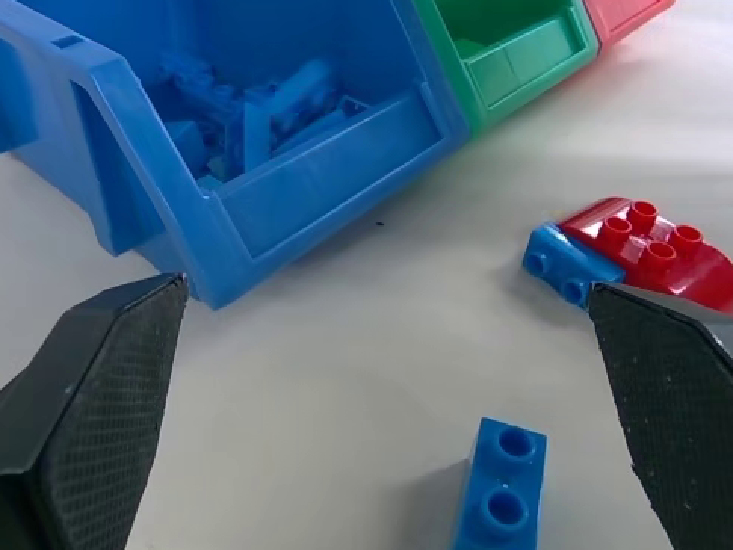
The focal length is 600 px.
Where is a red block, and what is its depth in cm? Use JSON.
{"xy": [665, 257], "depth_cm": 18.8}
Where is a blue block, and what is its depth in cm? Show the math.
Pixel: (496, 526)
Endpoints: (462, 501), (539, 518)
Apparent span = sqrt((539 - 462)^2 + (518 - 501)^2) = 79 px
Actual span ≈ 1.6 cm
Distance = focal length * actual span / apparent span = 600 * 1.6 / 79 = 12.2 cm
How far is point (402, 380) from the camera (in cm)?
17.1
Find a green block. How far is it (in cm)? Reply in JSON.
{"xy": [514, 58], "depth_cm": 25.7}
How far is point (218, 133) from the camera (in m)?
0.26
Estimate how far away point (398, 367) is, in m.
0.17
